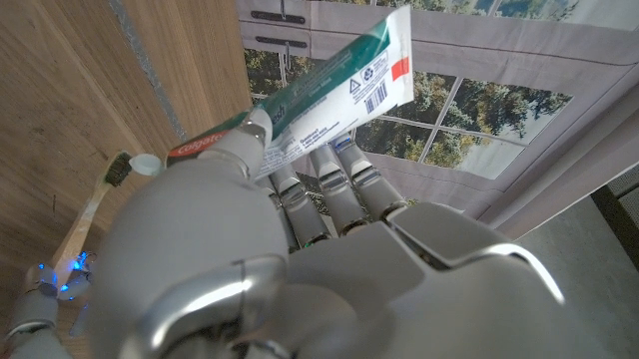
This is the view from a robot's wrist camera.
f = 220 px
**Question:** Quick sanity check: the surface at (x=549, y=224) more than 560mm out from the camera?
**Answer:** yep

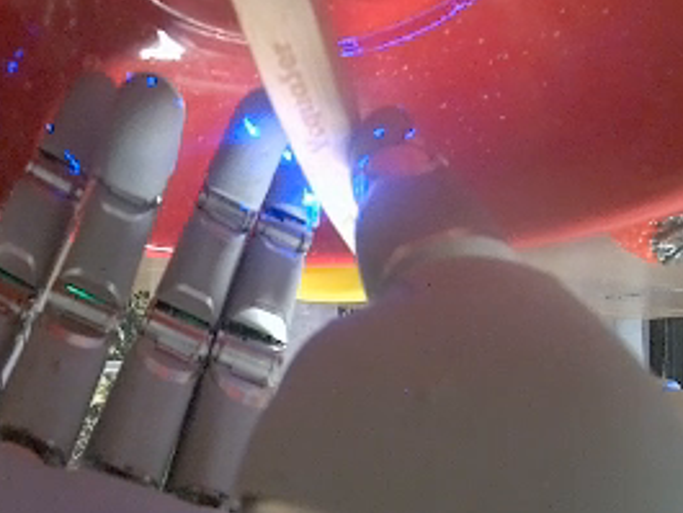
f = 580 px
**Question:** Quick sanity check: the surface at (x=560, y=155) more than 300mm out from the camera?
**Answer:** nope

